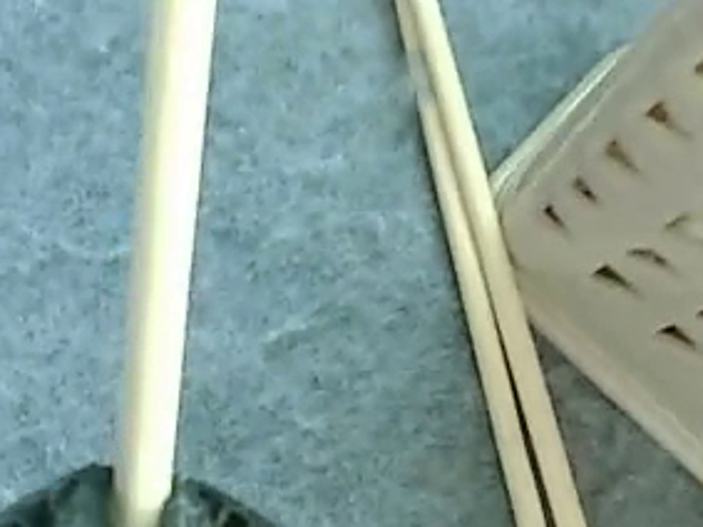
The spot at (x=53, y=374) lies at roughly 222 mm from the camera.
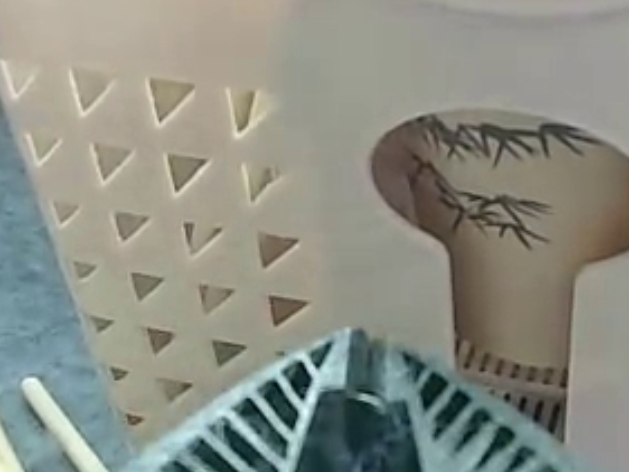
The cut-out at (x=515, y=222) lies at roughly 174 mm from the camera.
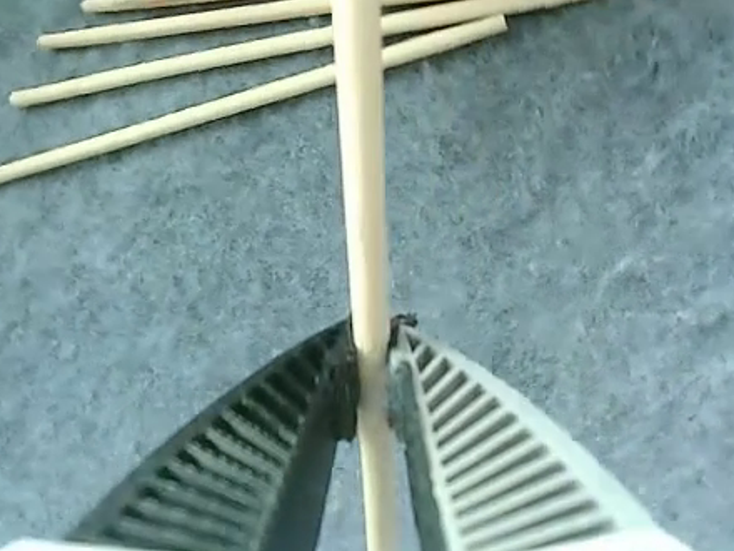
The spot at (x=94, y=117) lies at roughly 254 mm from the camera.
